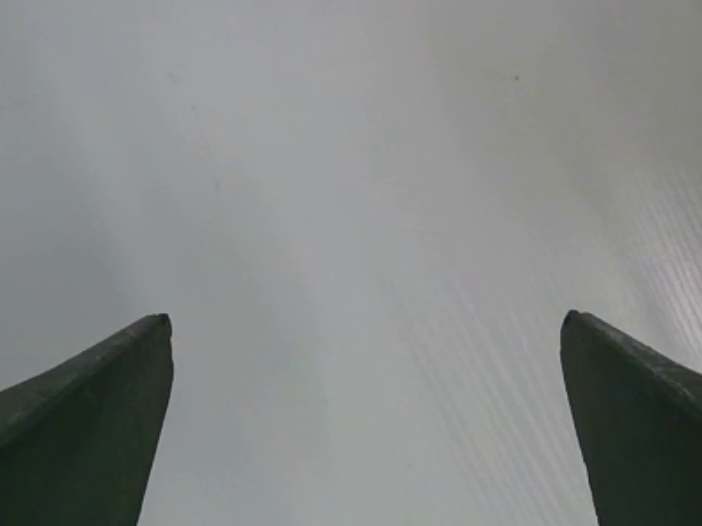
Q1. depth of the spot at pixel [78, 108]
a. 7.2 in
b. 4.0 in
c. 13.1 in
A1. c

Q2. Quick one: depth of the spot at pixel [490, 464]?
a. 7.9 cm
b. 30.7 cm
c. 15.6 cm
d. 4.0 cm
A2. b

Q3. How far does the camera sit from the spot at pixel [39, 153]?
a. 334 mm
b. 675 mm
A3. a

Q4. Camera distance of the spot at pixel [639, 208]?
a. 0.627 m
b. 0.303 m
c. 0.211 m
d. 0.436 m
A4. b

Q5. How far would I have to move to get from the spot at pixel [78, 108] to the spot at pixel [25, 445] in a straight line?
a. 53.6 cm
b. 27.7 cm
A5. b

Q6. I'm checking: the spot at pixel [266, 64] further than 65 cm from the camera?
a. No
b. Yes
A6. a

